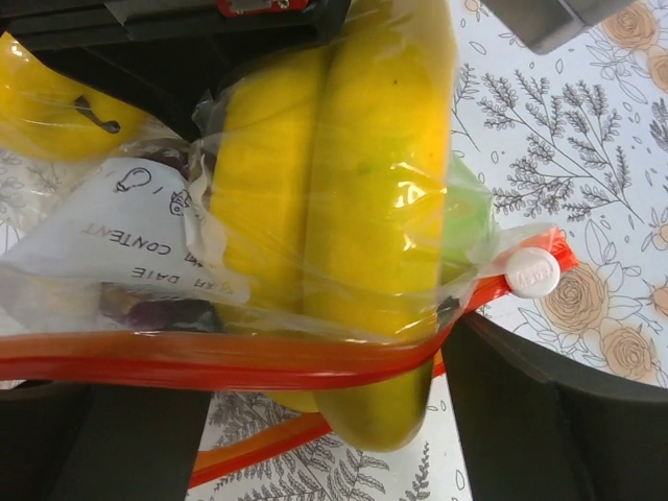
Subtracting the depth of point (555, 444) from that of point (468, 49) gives 16.9 cm.
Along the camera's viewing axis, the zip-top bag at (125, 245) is 12.6 cm out.
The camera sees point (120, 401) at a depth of 7.7 cm.
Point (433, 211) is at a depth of 9.6 cm.
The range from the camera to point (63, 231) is 12.8 cm.
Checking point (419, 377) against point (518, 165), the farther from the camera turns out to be point (518, 165).
